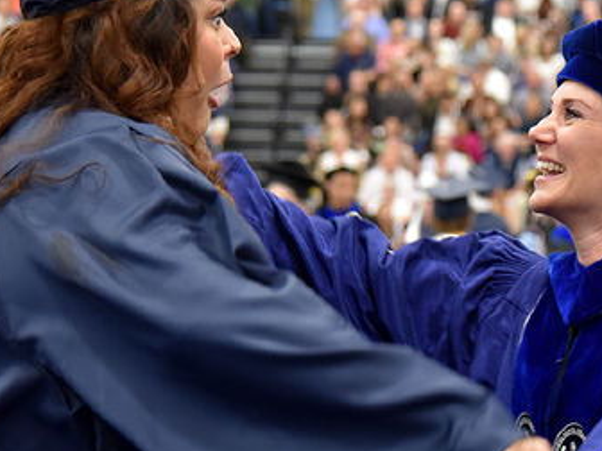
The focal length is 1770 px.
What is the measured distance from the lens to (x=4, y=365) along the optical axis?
2.44 metres

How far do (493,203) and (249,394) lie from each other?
11.2 m

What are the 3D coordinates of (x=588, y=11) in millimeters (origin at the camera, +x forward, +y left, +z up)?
(20312, -3336, 2487)

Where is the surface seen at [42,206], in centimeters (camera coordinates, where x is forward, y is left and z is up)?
(243, 35, 3)

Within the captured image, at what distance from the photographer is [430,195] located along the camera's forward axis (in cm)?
1033

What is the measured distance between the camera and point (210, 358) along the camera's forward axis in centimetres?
232

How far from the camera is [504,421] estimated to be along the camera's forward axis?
7.58 feet

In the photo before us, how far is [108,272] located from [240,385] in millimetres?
229

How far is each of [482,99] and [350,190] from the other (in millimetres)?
6835

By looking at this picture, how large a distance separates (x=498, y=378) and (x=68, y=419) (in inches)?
42.5

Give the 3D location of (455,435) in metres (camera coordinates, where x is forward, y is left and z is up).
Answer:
(2.29, -0.20, -0.27)

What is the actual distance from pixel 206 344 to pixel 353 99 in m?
16.5

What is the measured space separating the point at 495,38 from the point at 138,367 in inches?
713

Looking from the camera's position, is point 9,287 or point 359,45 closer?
point 9,287

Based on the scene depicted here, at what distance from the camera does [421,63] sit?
64.0 feet

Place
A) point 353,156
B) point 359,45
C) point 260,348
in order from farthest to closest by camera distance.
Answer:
point 359,45 → point 353,156 → point 260,348

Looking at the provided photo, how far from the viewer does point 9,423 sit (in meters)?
2.45

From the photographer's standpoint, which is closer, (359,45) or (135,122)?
(135,122)

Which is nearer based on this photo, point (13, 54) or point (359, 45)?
point (13, 54)

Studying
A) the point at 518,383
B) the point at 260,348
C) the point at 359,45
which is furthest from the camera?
the point at 359,45

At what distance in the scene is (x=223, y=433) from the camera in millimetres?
2341

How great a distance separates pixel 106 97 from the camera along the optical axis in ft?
8.53

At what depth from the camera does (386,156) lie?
54.2 ft
